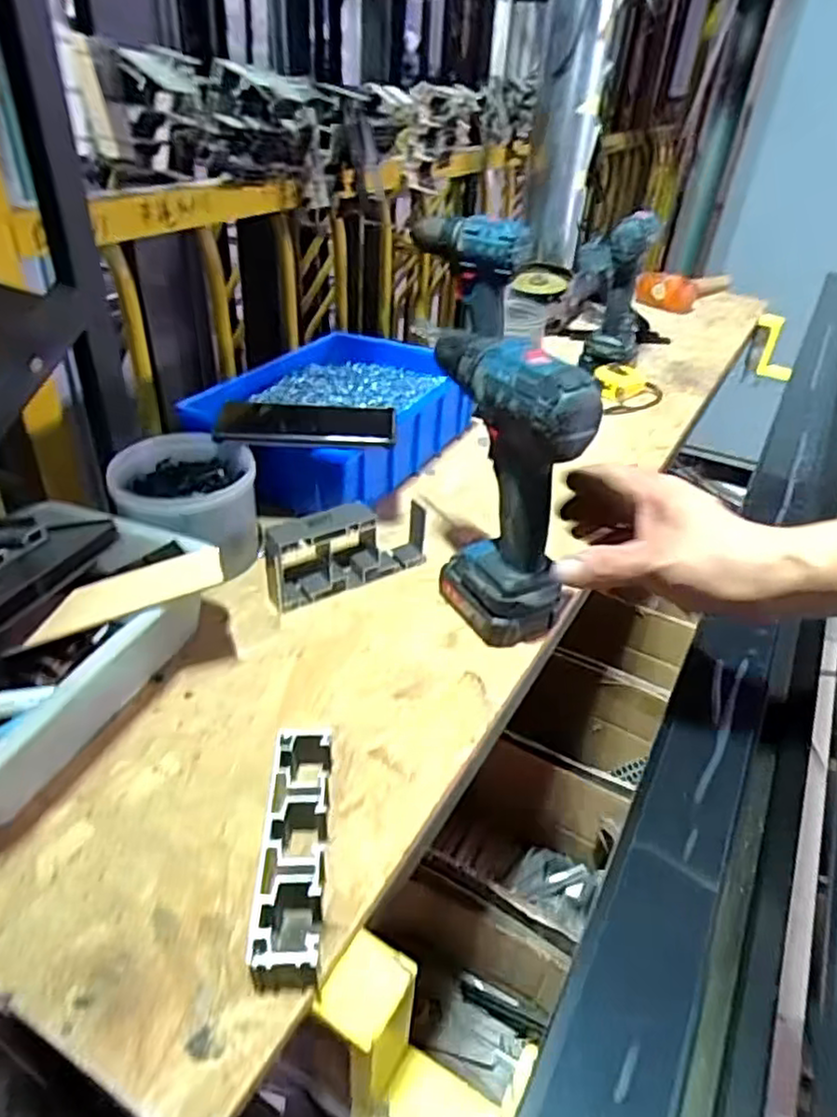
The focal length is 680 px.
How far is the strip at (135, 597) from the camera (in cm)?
45.4
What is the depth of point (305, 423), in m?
0.62
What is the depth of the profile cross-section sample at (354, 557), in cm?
58.9
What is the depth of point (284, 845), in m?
0.36
